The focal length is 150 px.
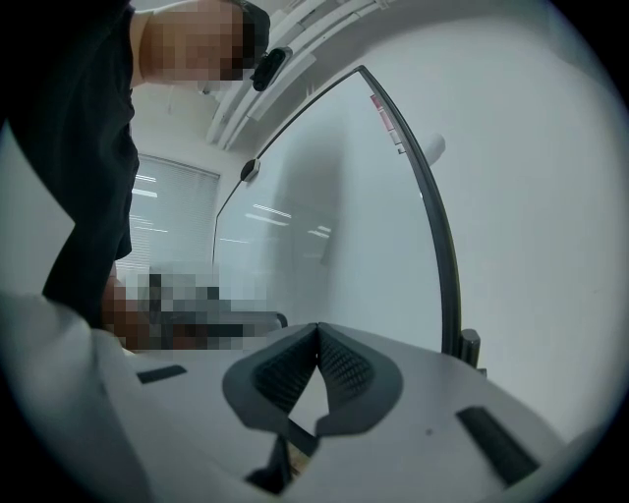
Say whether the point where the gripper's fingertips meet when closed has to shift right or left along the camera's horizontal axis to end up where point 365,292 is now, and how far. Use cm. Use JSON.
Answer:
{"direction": "right", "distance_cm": 7.4}

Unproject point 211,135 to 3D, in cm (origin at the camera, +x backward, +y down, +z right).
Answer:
(-120.3, -128.6, -116.2)

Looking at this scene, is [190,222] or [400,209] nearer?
[400,209]

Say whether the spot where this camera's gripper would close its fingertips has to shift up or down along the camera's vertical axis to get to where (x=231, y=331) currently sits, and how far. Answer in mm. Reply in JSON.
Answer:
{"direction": "down", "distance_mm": 24}

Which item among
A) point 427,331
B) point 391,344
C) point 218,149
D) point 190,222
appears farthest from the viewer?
point 218,149

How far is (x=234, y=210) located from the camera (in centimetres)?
67.2

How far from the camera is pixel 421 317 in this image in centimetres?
14.2

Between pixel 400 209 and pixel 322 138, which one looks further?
pixel 322 138

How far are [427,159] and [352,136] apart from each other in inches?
5.73

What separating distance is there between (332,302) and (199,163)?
1915mm

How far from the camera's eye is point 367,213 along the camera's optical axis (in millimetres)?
204

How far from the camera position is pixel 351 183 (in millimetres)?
227

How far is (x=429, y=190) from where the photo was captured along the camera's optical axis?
145 millimetres

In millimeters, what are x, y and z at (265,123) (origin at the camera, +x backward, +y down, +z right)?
(-1501, -1622, -641)

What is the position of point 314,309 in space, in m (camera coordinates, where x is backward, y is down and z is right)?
(-0.254, 0.106, -0.002)

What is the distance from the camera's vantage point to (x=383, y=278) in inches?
7.08

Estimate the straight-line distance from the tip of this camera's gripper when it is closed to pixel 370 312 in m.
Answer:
0.118

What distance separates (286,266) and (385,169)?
262mm

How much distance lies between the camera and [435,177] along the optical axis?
14.5 cm

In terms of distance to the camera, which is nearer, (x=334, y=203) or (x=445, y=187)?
(x=445, y=187)

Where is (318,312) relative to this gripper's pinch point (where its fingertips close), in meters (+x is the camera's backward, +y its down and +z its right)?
(-0.141, 0.056, 0.012)

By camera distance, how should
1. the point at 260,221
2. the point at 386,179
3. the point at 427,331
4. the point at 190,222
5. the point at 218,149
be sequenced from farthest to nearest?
the point at 218,149 > the point at 190,222 > the point at 260,221 > the point at 386,179 > the point at 427,331

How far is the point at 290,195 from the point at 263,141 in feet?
5.446

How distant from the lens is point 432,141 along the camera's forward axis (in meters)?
0.148

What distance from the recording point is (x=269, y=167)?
1.464 ft

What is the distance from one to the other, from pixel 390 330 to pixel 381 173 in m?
0.216

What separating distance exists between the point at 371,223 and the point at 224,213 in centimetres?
93.6
